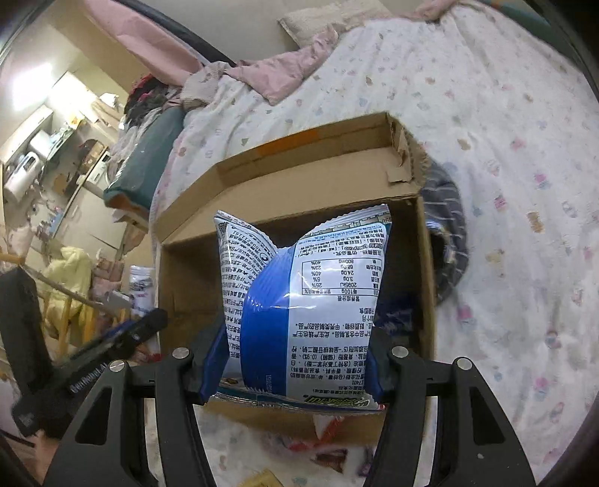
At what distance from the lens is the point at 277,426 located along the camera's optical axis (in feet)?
0.521

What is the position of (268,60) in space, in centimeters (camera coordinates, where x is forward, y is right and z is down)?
(63.2, -8.1, -68.7)

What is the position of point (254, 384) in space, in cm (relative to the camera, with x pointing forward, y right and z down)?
(8.6, -1.5, 5.8)

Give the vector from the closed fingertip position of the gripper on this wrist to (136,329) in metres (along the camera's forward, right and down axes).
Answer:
(0.013, -0.120, 0.025)

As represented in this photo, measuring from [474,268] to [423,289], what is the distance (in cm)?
12.1

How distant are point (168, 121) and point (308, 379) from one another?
2.621 feet

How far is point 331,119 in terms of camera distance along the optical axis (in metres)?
0.403

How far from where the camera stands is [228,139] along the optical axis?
514mm

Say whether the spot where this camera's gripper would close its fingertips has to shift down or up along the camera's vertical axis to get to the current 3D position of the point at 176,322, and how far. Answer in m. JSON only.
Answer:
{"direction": "down", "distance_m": 0.056}

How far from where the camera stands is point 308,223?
0.182 metres

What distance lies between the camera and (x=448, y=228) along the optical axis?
0.190 m

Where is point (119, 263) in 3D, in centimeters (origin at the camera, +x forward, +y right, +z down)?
(185.4, -171.8, 14.1)

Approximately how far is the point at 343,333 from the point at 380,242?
42 mm

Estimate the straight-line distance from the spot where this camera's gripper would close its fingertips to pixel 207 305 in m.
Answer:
0.222

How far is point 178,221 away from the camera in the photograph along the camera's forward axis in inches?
11.31

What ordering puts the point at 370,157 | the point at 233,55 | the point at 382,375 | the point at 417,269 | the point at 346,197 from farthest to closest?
the point at 233,55, the point at 370,157, the point at 417,269, the point at 346,197, the point at 382,375

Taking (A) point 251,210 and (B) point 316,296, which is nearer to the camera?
(B) point 316,296

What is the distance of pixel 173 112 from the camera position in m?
0.618

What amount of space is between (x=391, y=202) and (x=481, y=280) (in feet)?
0.507

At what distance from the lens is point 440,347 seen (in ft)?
0.615

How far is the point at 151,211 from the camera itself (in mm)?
466

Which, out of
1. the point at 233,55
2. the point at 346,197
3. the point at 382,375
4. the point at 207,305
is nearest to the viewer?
the point at 382,375

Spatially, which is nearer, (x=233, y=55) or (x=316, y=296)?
(x=316, y=296)

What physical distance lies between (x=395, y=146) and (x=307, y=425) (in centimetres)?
31.3

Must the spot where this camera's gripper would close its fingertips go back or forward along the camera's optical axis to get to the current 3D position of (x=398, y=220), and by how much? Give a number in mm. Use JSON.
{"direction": "forward", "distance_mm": 37}

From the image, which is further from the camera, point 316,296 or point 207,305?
point 207,305

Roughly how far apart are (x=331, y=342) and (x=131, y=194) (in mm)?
542
